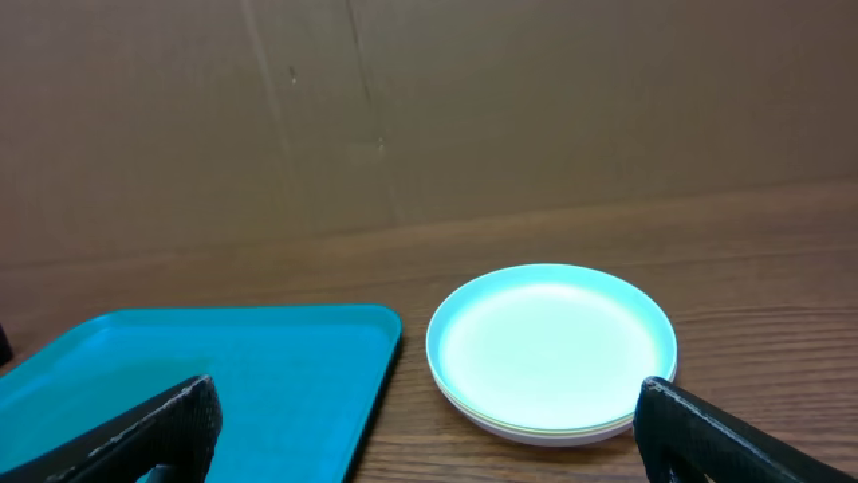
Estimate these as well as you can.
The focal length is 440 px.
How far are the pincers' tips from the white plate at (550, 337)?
0.289 m
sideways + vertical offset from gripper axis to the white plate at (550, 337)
right 0.102 m, then down 0.152 m
